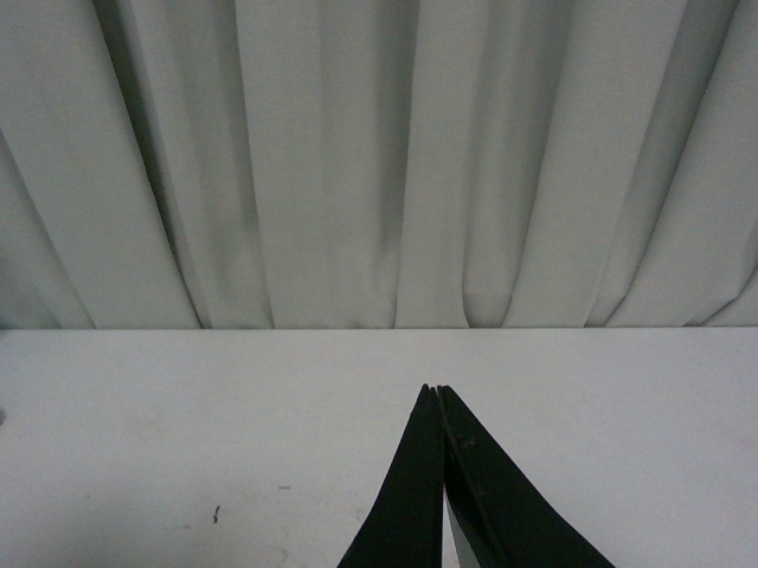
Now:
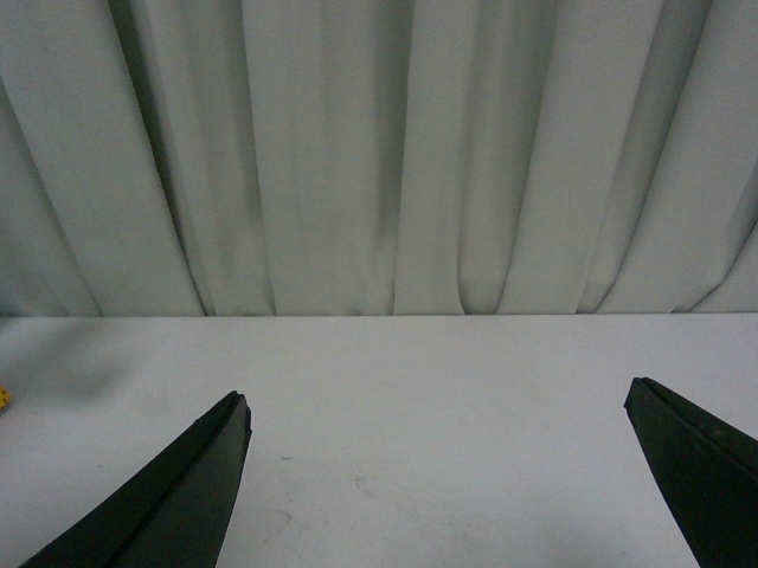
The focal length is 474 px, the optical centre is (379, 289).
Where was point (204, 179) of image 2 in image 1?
[197, 189]
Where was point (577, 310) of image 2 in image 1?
[586, 324]
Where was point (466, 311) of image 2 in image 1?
[470, 325]
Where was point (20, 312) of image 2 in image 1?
[10, 325]
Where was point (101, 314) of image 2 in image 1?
[93, 326]
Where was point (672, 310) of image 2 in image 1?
[684, 324]
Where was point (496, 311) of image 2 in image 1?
[502, 325]
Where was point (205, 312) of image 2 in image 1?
[201, 325]
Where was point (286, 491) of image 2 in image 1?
[282, 524]
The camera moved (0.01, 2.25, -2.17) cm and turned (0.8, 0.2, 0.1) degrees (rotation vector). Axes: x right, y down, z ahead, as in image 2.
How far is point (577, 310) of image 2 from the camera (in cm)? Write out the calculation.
Match in image 1: (586, 324)
Lens distortion: small
Corrected for the turn = (586, 324) rotated by (-0.8, -0.2, -0.1) degrees = (584, 330)
Disparity in y = 330 - 310 = 20 px
Pixels from centre = 330 - 289 = 41 px
Depth = (focal length × move down - pixels from centre × move ahead) / disparity = (474 × 2.25 - 41 × (-2.17)) / 20 = (1066.5 - (-88.97)) / 20 = 1155.47 / 20 = 57.8 cm
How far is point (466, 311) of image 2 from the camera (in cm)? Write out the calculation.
Match in image 1: (470, 325)
Lens distortion: small
Corrected for the turn = (470, 325) rotated by (-0.8, -0.2, -0.1) degrees = (468, 331)
Disparity in y = 331 - 311 = 20 px
Pixels from centre = 331 - 289 = 42 px
Depth = (focal length × move down - pixels from centre × move ahead) / disparity = (474 × 2.25 - 42 × (-2.17)) / 20 = (1066.5 - (-91.14)) / 20 = 1157.64 / 20 = 57.9 cm
